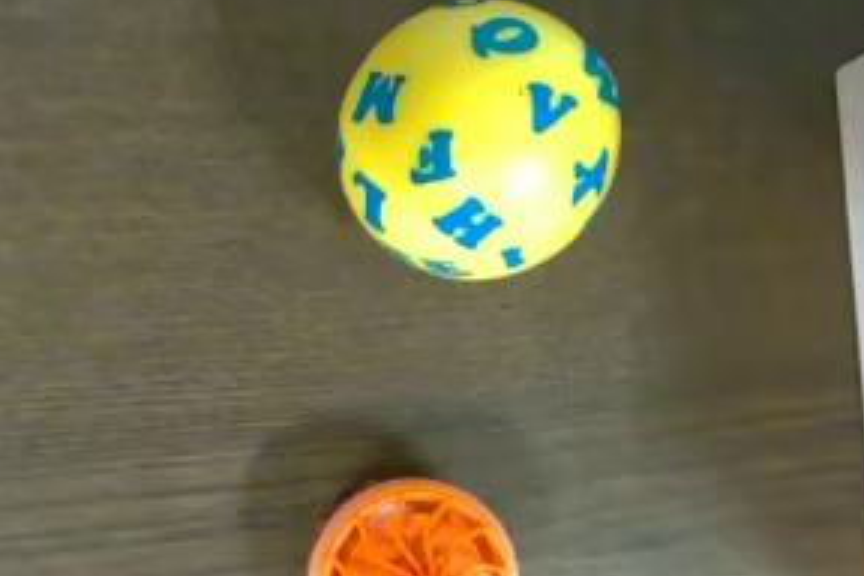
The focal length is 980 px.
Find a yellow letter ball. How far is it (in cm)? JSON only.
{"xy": [484, 94], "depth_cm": 20.5}
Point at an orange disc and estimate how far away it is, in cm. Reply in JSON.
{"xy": [415, 568], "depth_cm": 23.3}
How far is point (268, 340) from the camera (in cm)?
26.0
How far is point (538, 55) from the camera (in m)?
0.208
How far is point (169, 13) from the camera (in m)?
0.263
